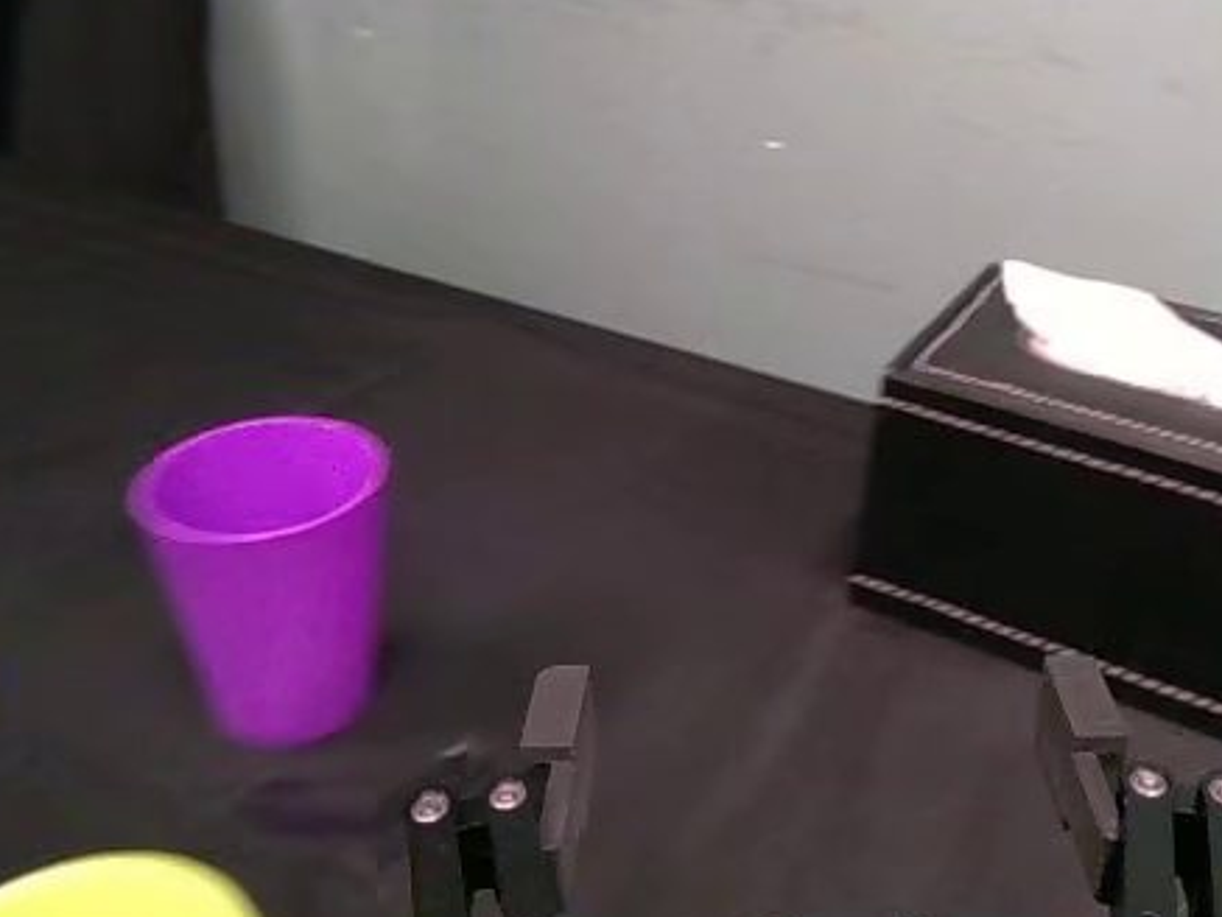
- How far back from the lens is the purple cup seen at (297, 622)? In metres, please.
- Estimated at 0.296m.
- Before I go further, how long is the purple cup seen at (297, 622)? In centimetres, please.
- Roughly 9.6cm at its longest.
